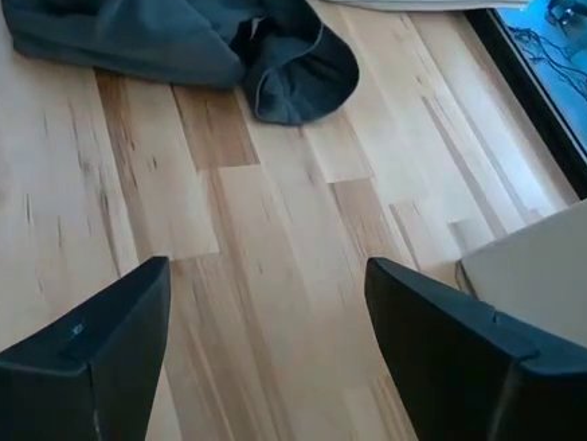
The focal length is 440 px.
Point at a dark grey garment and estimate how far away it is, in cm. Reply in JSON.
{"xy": [160, 18], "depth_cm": 24.2}
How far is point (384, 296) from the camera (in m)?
0.096
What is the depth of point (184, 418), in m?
0.194
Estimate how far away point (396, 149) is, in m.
0.330
